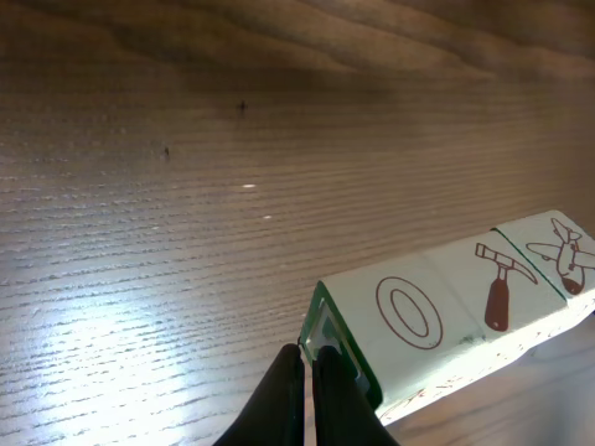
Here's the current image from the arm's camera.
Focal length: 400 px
If you stretched a string from the spot at pixel column 163, row 353 straight to the spot at pixel column 163, row 140, how long would it be, in inches? Return JSON.
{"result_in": 3.7}
The spot at pixel column 482, row 47 is how far from the camera, in inches? Return JSON.
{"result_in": 9.1}
depth from camera for the spot at pixel column 536, row 291
In inches, please. Return JSON.
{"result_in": 3.8}
Is the spot at pixel column 472, row 281 at less than 2 in from the camera? Return JSON.
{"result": false}
Which has the larger distance to the camera, the spot at pixel column 381, row 327 or the spot at pixel column 163, row 140? Return JSON.
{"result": "spot at pixel column 163, row 140"}
How far away does the spot at pixel column 520, row 346 sit from the point where this was shot, in inches? Return JSON.
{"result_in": 4.0}
What depth does the camera see the spot at pixel column 163, row 353 at, in inches? Return JSON.
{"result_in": 7.2}
What distance separates the spot at pixel column 520, row 346 from the spot at pixel column 482, row 47, in inches? Return JSON.
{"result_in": 7.7}
